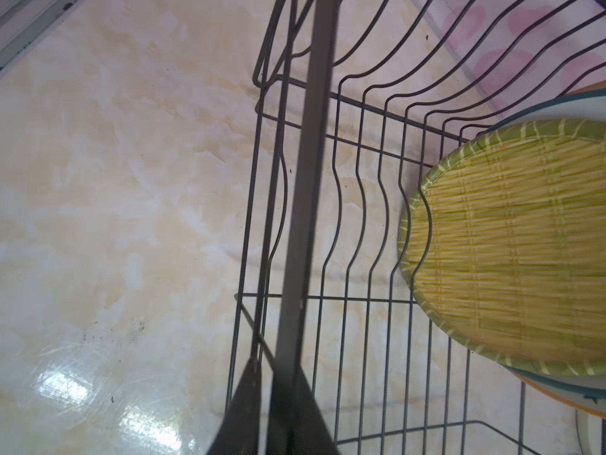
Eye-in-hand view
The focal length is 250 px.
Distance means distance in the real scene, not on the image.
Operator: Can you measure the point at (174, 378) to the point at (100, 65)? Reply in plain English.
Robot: Roughly 0.231 m.
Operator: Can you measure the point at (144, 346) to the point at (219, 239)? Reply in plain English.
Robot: Roughly 0.095 m.
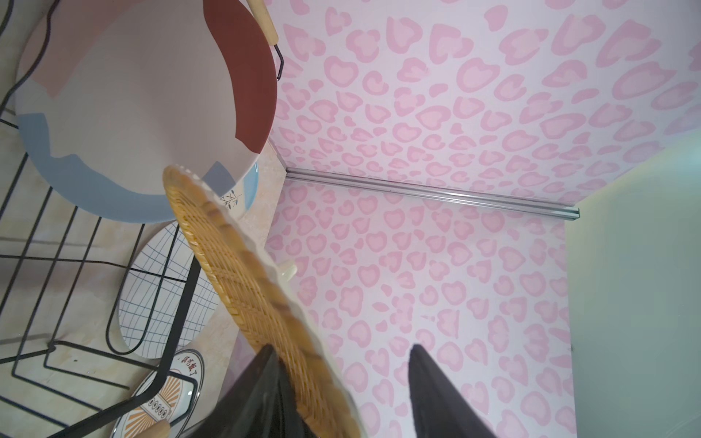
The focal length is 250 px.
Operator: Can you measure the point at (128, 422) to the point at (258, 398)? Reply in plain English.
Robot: Roughly 0.564 m.
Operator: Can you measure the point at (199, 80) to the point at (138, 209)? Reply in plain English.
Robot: Roughly 0.140 m.
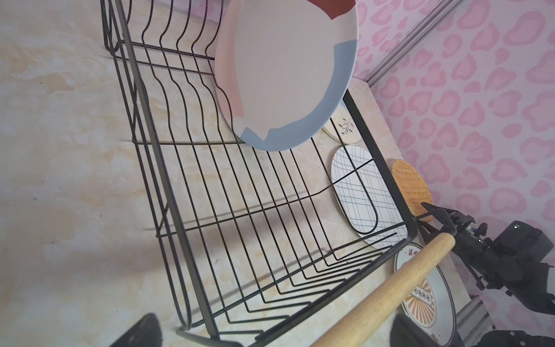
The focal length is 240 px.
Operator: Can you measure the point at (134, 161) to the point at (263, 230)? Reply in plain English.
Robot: Roughly 0.203 m.
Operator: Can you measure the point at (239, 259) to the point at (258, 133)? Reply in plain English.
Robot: Roughly 0.188 m.
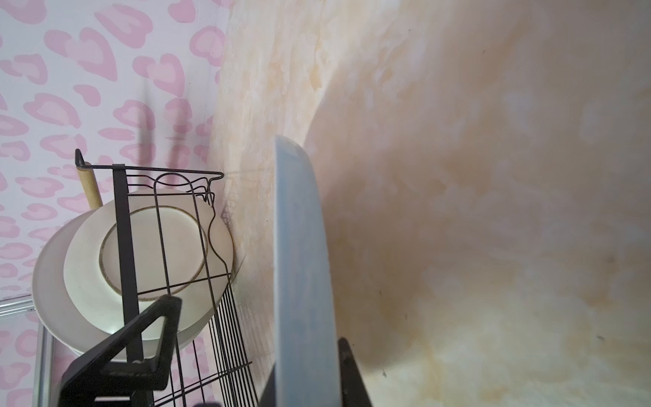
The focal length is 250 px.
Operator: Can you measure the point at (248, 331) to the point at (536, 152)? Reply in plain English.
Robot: Roughly 0.426 m.
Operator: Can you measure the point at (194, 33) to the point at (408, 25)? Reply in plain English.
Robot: Roughly 0.386 m.
